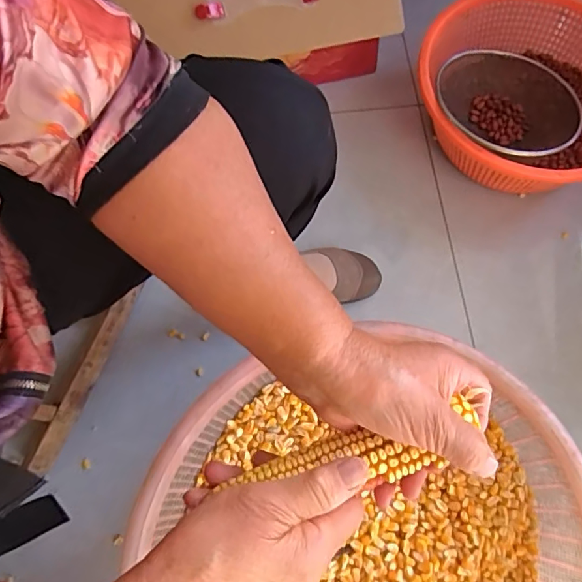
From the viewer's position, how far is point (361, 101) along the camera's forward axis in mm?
860

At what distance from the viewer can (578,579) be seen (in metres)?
0.351

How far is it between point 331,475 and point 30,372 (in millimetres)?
194

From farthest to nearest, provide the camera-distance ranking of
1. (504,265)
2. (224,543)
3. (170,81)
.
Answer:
1. (504,265)
2. (170,81)
3. (224,543)

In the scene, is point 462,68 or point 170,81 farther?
point 462,68

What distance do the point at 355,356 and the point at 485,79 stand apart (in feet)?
2.464

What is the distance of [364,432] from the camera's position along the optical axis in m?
0.296

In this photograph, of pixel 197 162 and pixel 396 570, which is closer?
pixel 197 162

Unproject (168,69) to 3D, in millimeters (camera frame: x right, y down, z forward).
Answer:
(-65, -123, 276)

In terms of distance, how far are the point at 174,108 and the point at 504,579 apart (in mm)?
448

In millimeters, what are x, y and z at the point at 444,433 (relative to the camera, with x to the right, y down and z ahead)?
(88, 80, 264)

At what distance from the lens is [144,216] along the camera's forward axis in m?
0.277

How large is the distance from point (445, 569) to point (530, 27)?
0.834 m

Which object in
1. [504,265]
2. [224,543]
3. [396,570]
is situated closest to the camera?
[224,543]

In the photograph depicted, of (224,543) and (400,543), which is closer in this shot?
(224,543)

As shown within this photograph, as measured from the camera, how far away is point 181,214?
27.2 cm

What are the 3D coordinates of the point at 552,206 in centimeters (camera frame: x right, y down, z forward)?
(44.4, -14.3, 75.4)

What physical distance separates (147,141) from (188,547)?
206 mm

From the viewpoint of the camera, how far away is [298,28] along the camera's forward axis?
2.182 ft

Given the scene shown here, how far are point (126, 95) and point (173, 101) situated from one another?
0.024 meters

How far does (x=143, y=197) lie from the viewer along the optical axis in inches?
10.78

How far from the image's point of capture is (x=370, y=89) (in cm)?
86.8

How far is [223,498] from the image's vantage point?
26.1 centimetres
